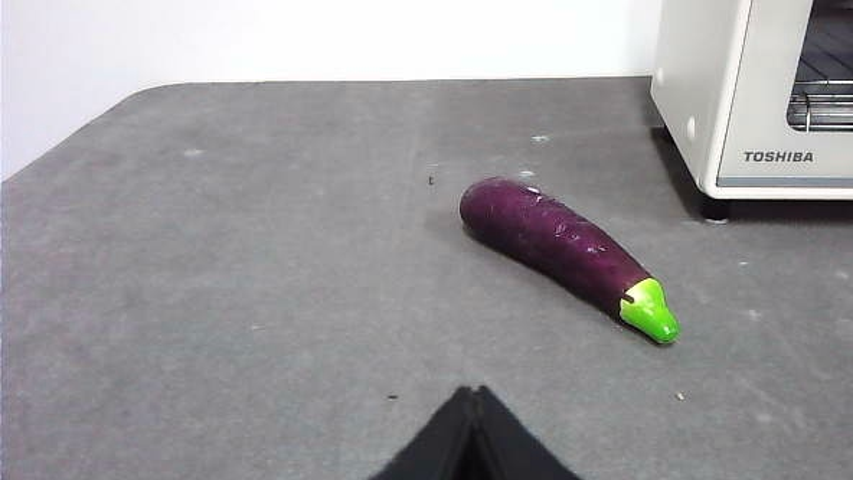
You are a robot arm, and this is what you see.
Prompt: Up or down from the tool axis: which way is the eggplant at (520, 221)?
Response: Down.

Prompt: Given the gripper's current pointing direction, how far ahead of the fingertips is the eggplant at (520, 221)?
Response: 26.4 centimeters.

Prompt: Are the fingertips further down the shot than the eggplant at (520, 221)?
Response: Yes.

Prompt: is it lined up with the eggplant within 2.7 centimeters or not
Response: No.

